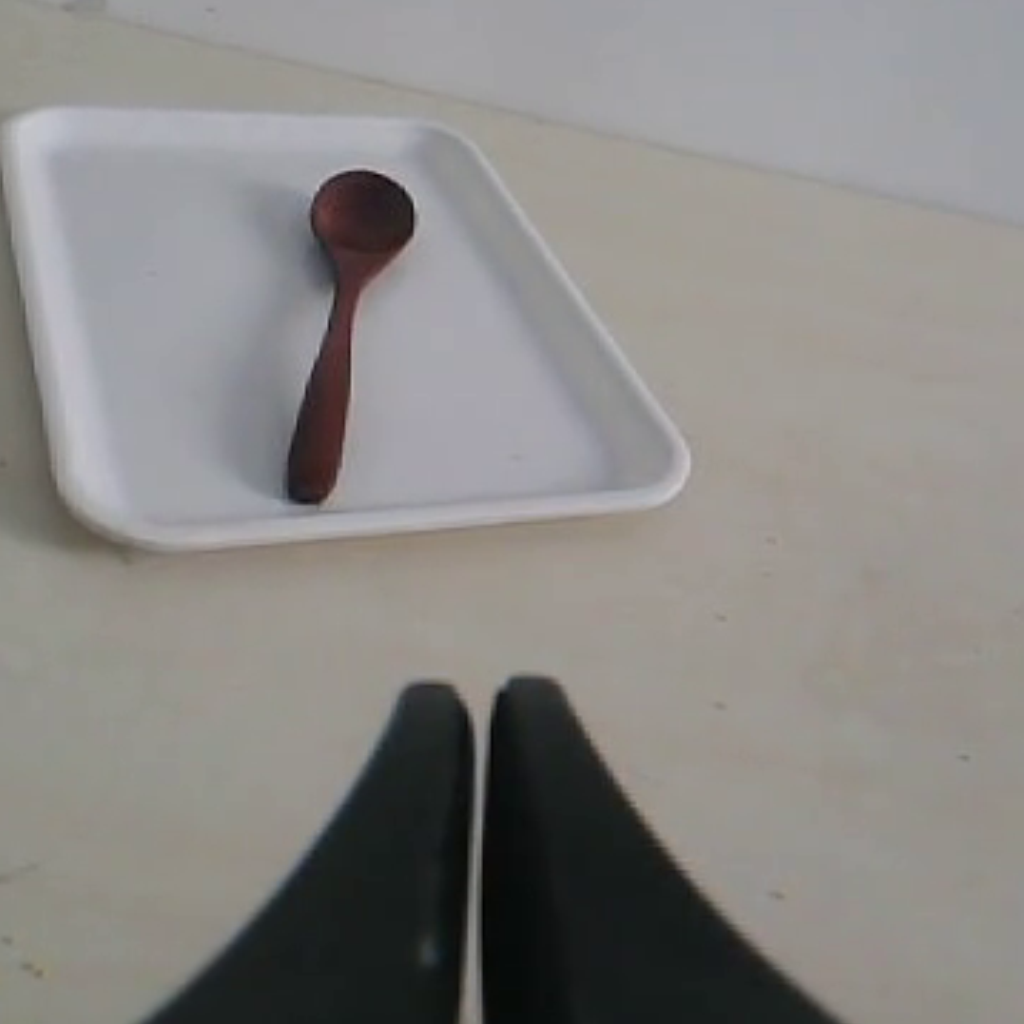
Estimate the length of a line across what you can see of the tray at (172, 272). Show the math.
Real span ≈ 19.6 cm
Opposite edges: (32, 336), (578, 291)
Span in pixels = sqrt((578 - 32)^2 + (336 - 291)^2) = 548 px
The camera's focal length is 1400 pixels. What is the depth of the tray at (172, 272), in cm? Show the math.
Distance from the camera = focal length * real span / span in pixels = 1400 * 19.6 / 548 = 50.1 cm
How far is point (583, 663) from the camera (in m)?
0.38
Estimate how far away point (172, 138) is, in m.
0.57
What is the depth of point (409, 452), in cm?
44.0
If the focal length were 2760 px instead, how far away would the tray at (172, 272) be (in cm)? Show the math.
Distance from the camera = focal length * real span / span in pixels = 2760 * 19.6 / 548 = 98.7 cm
